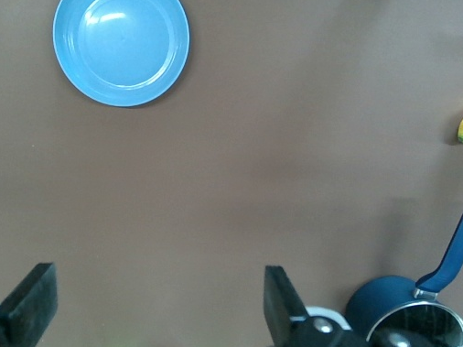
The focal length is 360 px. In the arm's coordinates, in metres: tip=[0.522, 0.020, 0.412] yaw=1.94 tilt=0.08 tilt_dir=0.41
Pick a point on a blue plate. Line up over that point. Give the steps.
Blue plate: pixel (121, 27)
Where the gripper would land: (176, 133)
Offset right in the picture ≈ -0.080 m
Offset up in the picture ≈ 0.164 m
Picture right, in the arm's axes = (cos(yaw), sin(yaw)) = (cos(1.94), sin(1.94)) = (-0.361, 0.933)
Picture up, in the arm's axes = (-sin(yaw), cos(yaw)) = (-0.933, -0.361)
Move = offset right × picture right + offset up × picture up = -0.080 × (-0.361, 0.933) + 0.164 × (-0.933, -0.361) = (-0.124, -0.134) m
Target = tip + move = (0.522, 0.020) + (-0.124, -0.134) = (0.398, -0.114) m
Distance to move = √((-0.124)² + (-0.134)²) = 0.183 m
Lined up to begin with (within 0.02 m)? 0.183 ≥ 0.02, so no
